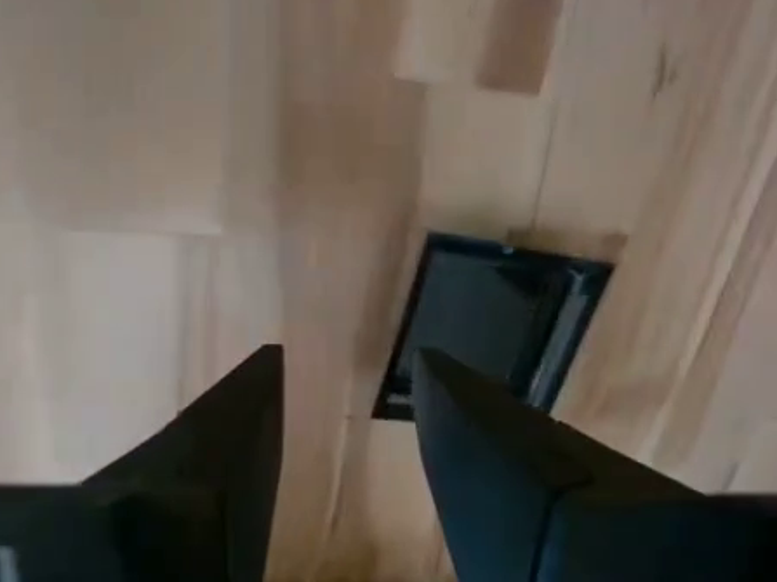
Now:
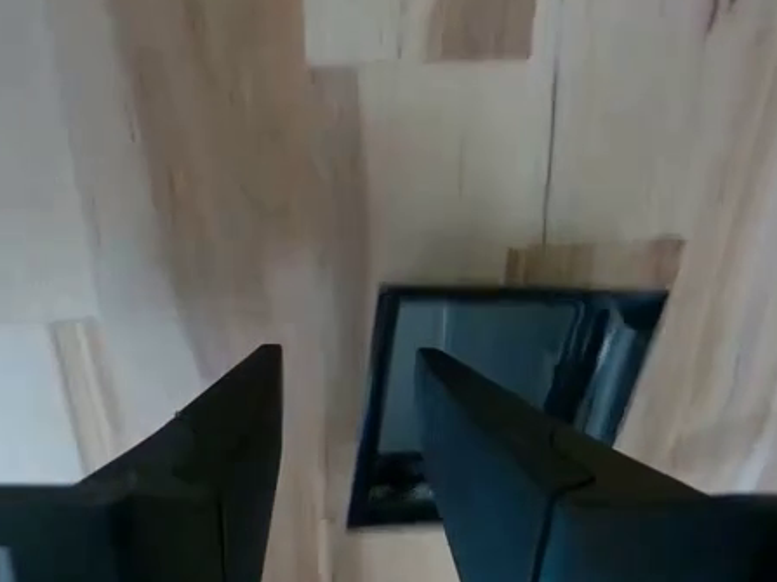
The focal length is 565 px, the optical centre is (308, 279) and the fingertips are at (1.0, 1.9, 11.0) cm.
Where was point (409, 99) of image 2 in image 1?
[458, 111]
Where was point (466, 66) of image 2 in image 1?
[499, 95]
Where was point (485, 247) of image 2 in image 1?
[494, 221]
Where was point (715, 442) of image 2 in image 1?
[636, 392]
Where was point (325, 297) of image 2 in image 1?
[380, 240]
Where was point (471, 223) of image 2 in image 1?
[487, 202]
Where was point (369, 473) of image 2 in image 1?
[389, 385]
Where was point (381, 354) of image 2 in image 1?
[415, 288]
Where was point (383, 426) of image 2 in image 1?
[404, 349]
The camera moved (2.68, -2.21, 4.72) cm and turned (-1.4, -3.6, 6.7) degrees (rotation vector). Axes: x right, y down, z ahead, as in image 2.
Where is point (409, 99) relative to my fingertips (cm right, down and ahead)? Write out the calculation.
In image 1: (458, 111)
Lens distortion: small
With the camera's turn undone = (458, 111) rotated by (1.4, 3.6, -6.7) degrees = (476, 74)
Shift in x = 476 − 409 = 67 px
Pixels from centre = 476 − 308 = 168 px
Depth = (focal length × move right − pixels from centre × move ahead) / shift = (565 × 2.68 − 168 × 4.72) / 67 = (1514.2 − 792.96) / 67 = 721.24 / 67 = 10.8 cm
Right of the camera = (x − centre x) × depth / focal length = (409 − 308) × 10.8 / 565 = 1.9 cm
Down from the camera = (y − centre y) × depth / focal length = (99 − 279) × 10.8 / 565 = -3.4 cm
Offset = (right, down, depth) − fingertips = (1.9, -3.4, 10.8) − (1.0, 1.9, 11.0) = (0.9, -5.3, -0.2) cm
Between the fingers? no
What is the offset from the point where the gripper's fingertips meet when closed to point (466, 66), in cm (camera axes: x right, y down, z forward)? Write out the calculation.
In image 1: (499, 95)
Lens distortion: small
With the camera's turn undone = (499, 95) rotated by (1.4, 3.6, -6.7) degrees = (517, 51)
Shift in x = 517 − 466 = 51 px
Pixels from centre = 517 − 308 = 209 px
Depth = (focal length × move right − pixels from centre × move ahead) / shift = (565 × 2.68 − 209 × 4.72) / 51 = (1514.2 − 986.48) / 51 = 527.72 / 51 = 10.3 cm
Right of the camera = (x − centre x) × depth / focal length = (466 − 308) × 10.3 / 565 = 2.9 cm
Down from the camera = (y − centre y) × depth / focal length = (66 − 279) × 10.3 / 565 = -3.9 cm
Offset = (right, down, depth) − fingertips = (2.9, -3.9, 10.3) − (1.0, 1.9, 11.0) = (1.9, -5.8, -0.7) cm
Between the fingers? no
